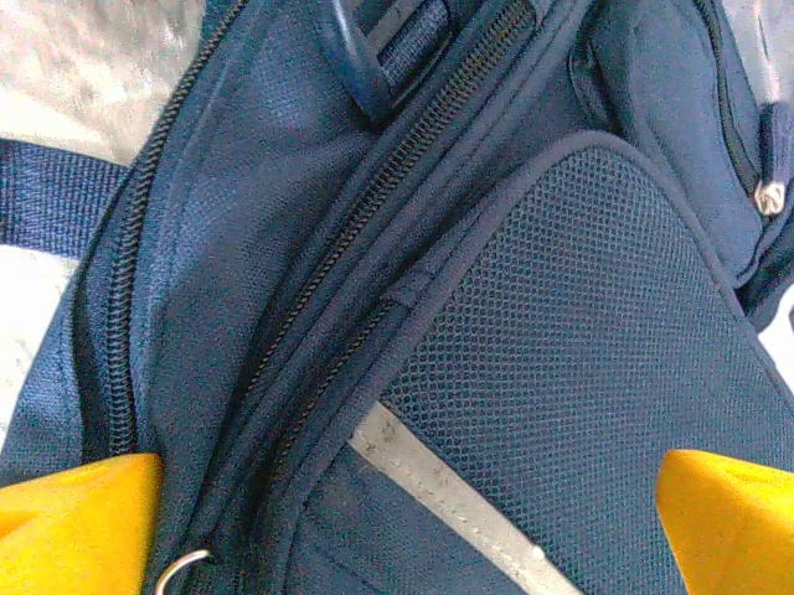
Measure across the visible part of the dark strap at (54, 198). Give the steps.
True size ≈ 2.2 cm
Opposite edges: (44, 249), (64, 152)
Size in pixels = √((64 - 44)² + (249 - 152)²) = 99 px
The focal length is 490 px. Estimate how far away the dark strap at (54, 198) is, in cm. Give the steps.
Depth = focal length · true size / size in pixels = 490 · 2.2 / 99 = 10.9 cm
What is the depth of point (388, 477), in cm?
10.4
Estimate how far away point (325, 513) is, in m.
0.10
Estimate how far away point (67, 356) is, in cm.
9.0
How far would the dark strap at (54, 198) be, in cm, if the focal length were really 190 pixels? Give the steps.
Depth = focal length · true size / size in pixels = 190 · 2.2 / 99 = 4.2 cm
